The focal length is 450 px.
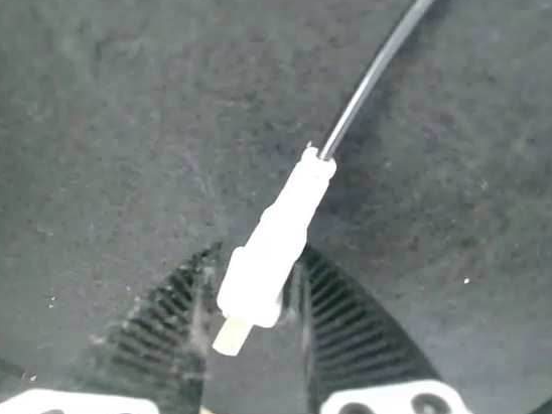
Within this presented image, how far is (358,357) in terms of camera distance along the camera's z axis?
0.289ft

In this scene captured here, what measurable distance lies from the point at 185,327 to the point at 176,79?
0.179 ft

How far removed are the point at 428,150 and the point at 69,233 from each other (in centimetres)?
10.3

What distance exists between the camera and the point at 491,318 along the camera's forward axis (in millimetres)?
138

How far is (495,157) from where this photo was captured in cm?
10.6

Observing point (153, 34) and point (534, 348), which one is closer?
point (153, 34)

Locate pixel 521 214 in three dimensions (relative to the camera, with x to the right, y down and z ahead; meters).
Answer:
(0.062, 0.002, 0.114)

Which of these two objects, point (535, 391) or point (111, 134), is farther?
point (535, 391)

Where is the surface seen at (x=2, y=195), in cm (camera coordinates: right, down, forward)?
(-7.6, -0.3, 13.0)

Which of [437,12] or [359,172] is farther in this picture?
[359,172]

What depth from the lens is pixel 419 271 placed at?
0.129 m

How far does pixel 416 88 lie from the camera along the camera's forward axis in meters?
0.098

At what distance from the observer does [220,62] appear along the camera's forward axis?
3.93 inches

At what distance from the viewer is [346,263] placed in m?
0.131

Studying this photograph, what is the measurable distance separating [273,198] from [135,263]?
0.167 ft

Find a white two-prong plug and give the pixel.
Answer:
(266, 249)

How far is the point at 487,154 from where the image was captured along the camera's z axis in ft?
0.346

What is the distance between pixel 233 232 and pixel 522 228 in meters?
0.077
